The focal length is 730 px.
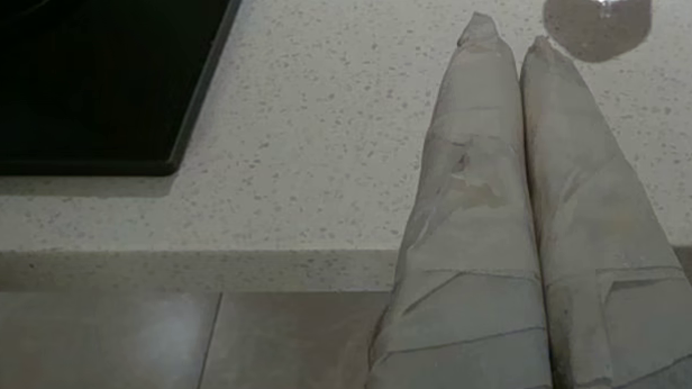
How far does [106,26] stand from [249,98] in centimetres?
11.6

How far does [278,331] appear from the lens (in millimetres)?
1247

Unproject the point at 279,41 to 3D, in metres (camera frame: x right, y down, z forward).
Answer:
(-0.038, -0.093, 0.442)

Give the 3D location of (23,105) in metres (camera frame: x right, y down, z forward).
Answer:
(-0.175, -0.051, 0.426)

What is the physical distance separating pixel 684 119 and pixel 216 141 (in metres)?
0.250

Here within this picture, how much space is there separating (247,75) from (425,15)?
0.114m

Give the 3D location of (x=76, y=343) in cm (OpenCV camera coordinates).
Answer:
(-42.8, 23.7, 129.2)

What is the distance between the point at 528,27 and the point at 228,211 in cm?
20.5

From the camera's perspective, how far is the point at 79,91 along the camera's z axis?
0.427 meters

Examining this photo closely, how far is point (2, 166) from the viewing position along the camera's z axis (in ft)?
1.289

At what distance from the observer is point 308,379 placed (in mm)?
1192

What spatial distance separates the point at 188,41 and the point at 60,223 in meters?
0.132

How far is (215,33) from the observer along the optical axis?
43.2 cm

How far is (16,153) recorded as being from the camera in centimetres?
40.4

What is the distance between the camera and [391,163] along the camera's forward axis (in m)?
0.371

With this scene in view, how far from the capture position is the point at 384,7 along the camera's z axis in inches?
17.75

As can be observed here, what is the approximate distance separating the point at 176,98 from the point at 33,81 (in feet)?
0.288

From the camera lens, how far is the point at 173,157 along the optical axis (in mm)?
378
